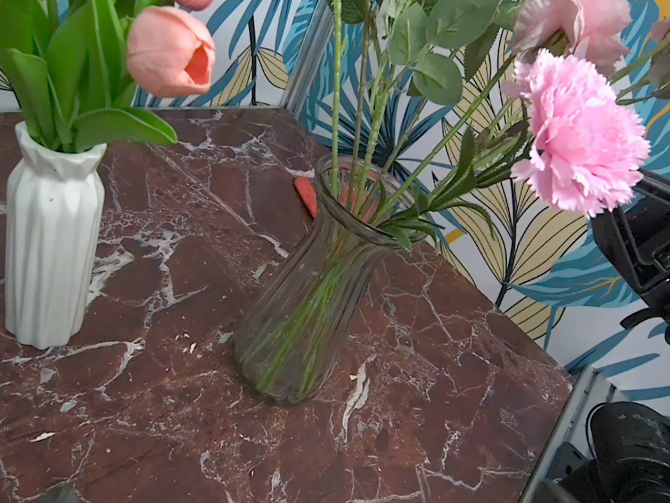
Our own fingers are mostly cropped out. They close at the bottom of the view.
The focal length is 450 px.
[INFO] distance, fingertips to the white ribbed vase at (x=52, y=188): 27 cm.
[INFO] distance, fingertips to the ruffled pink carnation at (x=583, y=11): 32 cm.
